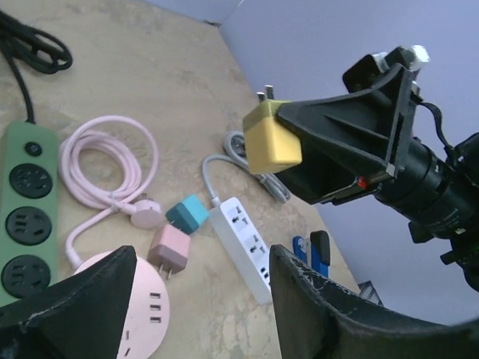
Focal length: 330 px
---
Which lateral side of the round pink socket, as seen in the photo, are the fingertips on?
Right.
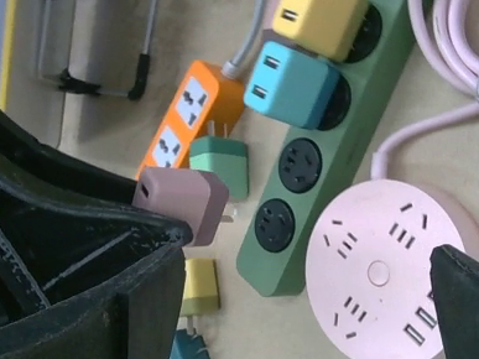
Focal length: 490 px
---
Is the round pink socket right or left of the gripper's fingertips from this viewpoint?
Right.
